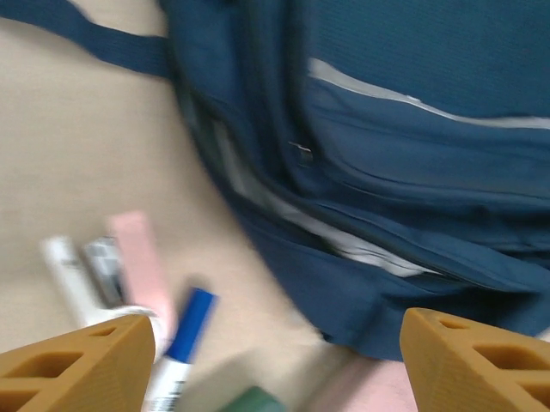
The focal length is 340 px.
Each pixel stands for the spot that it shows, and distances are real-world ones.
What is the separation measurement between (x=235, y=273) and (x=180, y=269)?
0.029m

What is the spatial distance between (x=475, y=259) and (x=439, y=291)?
2.5 centimetres

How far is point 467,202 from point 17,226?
0.740 ft

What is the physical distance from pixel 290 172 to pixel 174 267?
77 millimetres

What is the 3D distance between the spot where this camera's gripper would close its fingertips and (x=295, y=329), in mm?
102

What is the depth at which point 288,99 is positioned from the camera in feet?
0.554

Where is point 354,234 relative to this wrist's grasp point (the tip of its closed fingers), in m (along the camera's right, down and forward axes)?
(0.039, -0.019, 0.067)

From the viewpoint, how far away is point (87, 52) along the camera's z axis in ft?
0.591

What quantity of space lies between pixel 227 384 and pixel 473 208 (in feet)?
0.532

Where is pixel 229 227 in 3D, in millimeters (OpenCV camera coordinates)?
(-23, 13, 188)

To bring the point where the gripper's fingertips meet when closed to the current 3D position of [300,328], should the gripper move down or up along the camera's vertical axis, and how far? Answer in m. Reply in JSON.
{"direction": "down", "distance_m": 0.036}

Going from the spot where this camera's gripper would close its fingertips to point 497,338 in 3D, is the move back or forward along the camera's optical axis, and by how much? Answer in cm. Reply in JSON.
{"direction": "back", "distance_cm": 2.2}

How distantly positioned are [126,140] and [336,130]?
0.361 feet

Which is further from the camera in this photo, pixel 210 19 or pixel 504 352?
pixel 210 19

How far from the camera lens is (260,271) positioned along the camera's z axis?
189 millimetres

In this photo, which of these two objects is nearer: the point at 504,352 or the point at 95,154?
the point at 504,352

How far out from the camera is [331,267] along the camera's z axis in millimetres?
167

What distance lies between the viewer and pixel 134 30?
19.2 centimetres

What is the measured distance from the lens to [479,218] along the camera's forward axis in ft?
0.610

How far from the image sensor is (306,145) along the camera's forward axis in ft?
0.549

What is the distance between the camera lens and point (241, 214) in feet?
0.576

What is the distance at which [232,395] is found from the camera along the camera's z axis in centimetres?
17.0

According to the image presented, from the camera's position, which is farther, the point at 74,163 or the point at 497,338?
the point at 74,163

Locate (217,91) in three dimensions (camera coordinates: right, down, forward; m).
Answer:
(-0.027, -0.058, 0.171)

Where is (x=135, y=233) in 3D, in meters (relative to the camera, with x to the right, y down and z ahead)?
(-0.061, 0.013, 0.149)
